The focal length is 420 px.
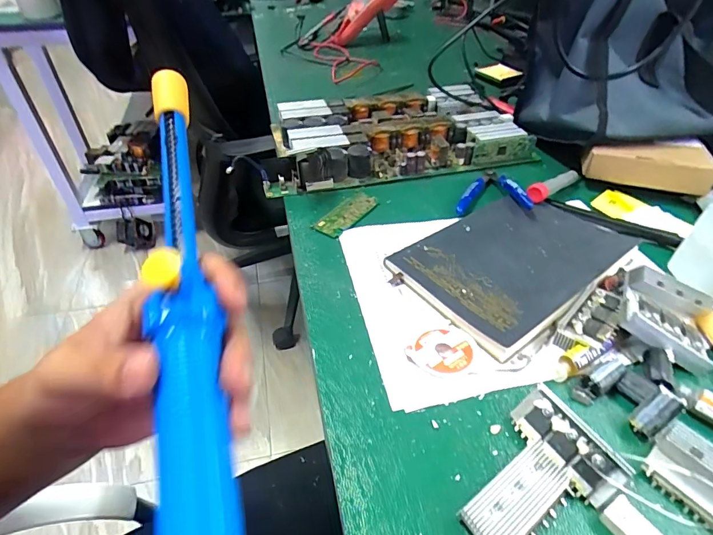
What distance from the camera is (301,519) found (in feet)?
1.450

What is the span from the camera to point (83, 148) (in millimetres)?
1559

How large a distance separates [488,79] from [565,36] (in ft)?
0.982

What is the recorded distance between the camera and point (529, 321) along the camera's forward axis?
340mm

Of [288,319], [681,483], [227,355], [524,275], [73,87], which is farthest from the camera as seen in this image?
[73,87]

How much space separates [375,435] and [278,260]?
4.165 ft

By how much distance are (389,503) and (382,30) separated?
1098 millimetres

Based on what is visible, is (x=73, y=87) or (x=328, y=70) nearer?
(x=328, y=70)

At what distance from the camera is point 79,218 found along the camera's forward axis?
1600mm

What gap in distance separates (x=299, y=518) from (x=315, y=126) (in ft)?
1.546

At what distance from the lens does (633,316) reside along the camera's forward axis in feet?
1.068

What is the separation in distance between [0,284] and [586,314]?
1896mm

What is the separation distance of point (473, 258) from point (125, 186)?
1476 millimetres

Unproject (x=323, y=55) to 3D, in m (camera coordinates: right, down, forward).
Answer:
(-0.075, -0.472, 0.948)

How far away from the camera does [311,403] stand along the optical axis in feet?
4.190

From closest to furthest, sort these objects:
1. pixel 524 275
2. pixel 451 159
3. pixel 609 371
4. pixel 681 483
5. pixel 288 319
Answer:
pixel 681 483 → pixel 609 371 → pixel 524 275 → pixel 451 159 → pixel 288 319

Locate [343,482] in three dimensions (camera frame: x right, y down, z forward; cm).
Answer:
(-0.8, 13.4, 26.5)

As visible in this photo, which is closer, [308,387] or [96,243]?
[308,387]

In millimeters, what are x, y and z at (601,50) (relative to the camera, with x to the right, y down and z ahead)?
(286, -252, 495)

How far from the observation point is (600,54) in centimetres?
49.4

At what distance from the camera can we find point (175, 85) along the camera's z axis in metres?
0.257

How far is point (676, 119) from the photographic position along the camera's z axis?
514mm

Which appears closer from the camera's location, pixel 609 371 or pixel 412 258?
pixel 609 371
